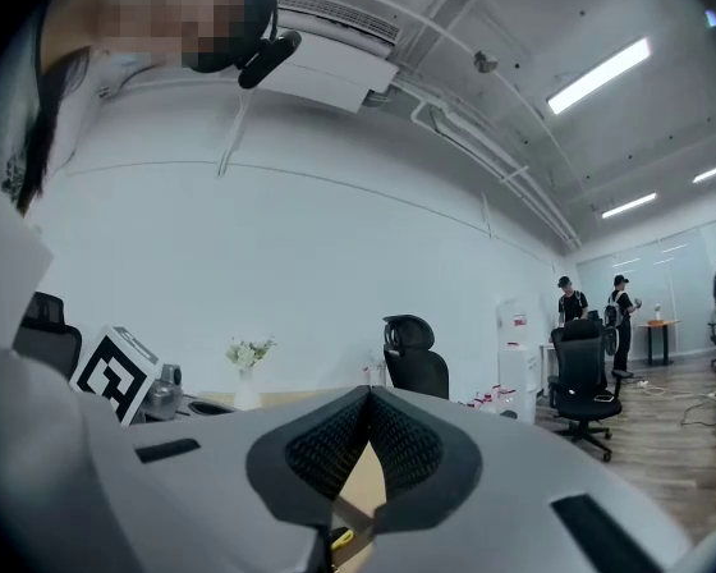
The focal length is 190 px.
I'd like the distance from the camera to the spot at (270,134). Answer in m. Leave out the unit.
1.209
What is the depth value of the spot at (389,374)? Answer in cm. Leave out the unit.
102.0
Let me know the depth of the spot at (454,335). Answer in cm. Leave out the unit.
140.5
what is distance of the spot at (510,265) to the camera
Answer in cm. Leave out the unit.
199.4
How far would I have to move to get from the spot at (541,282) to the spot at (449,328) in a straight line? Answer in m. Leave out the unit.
2.491
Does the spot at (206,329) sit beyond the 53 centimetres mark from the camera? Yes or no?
yes
